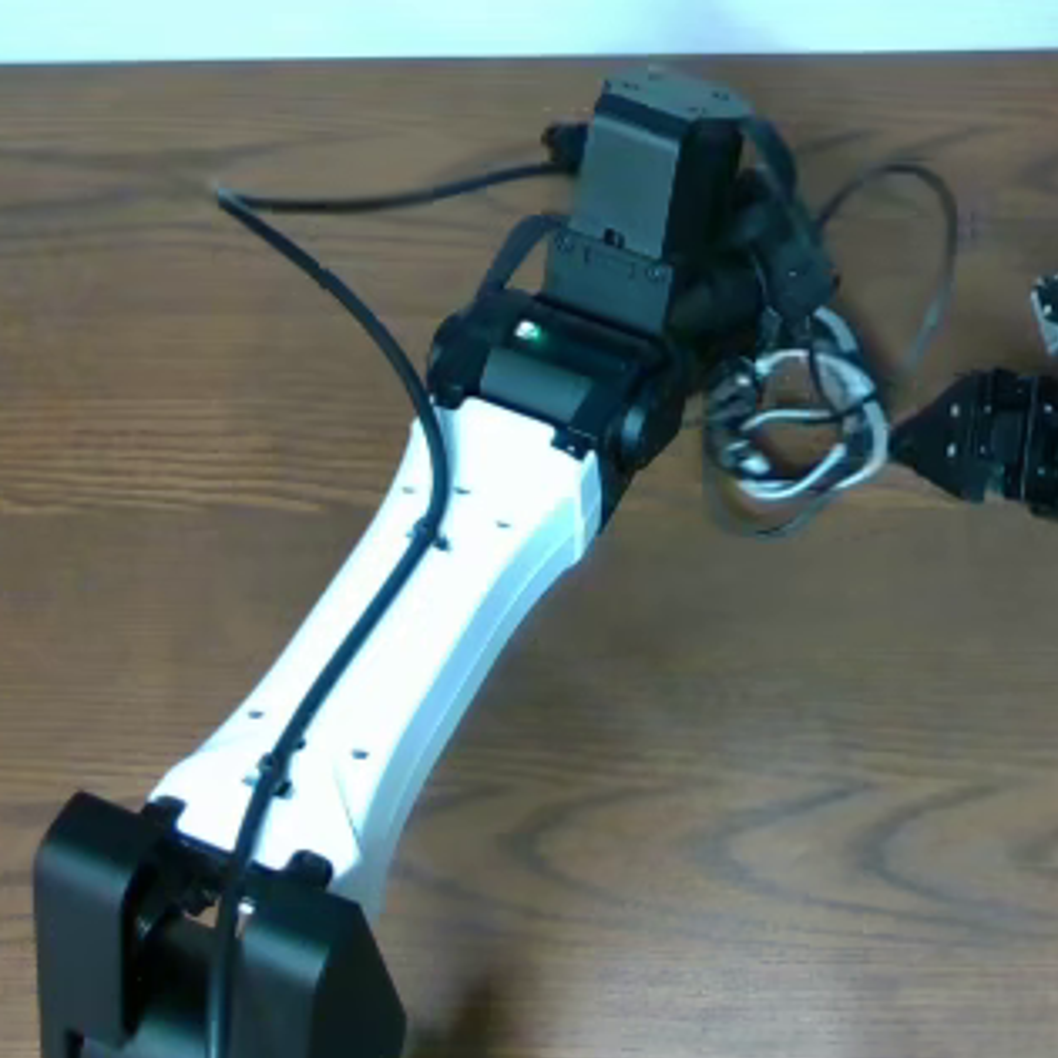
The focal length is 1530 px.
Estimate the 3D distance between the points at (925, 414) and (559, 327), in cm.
31.2
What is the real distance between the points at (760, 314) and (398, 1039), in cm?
34.2
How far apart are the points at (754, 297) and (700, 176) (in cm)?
9.8
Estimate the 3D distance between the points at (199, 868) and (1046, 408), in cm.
47.3
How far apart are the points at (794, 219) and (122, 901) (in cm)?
39.9
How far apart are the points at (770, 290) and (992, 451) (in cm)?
15.8
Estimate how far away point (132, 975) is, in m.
0.466
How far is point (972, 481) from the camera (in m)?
0.771
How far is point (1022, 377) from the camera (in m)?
0.768
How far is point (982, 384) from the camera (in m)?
0.769
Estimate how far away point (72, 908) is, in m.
0.430
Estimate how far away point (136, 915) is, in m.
0.471
